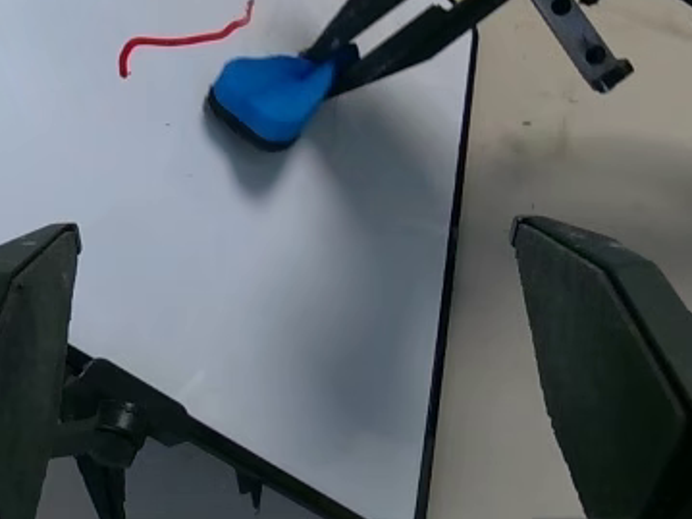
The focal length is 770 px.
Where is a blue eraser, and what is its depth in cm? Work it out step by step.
Position in the image: (266, 97)
Endpoints: (252, 58), (319, 107)
Span in the image = sqrt((319 - 252)**2 + (107 - 58)**2) = 83 px
Physical span ~ 1.3 cm
Distance = focal length * physical span / span in the image = 770 * 1.3 / 83 = 12.1 cm
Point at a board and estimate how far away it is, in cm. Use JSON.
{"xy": [270, 286], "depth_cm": 11.5}
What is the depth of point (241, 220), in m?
0.12
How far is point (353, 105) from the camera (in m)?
0.15
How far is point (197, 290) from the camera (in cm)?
10.5
